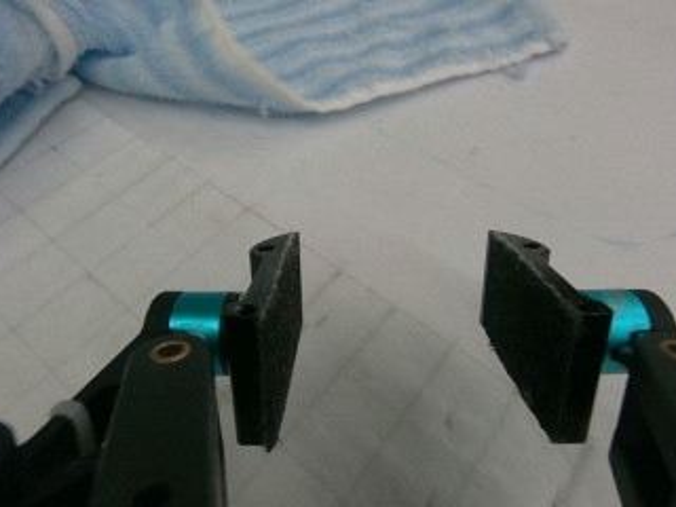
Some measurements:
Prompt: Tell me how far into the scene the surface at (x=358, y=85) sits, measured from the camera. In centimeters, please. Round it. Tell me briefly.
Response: The surface at (x=358, y=85) sits about 19 cm away.

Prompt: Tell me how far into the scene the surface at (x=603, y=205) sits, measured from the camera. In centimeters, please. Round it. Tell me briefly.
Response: The surface at (x=603, y=205) sits about 15 cm away.

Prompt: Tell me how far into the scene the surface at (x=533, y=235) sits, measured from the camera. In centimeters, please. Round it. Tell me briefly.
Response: The surface at (x=533, y=235) sits about 15 cm away.

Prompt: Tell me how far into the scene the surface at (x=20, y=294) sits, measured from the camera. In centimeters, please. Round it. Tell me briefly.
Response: The surface at (x=20, y=294) sits about 13 cm away.

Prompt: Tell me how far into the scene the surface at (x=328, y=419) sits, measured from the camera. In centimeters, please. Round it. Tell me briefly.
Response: The surface at (x=328, y=419) sits about 11 cm away.

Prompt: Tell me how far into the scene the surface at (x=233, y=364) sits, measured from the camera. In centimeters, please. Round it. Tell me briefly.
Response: The surface at (x=233, y=364) sits about 7 cm away.

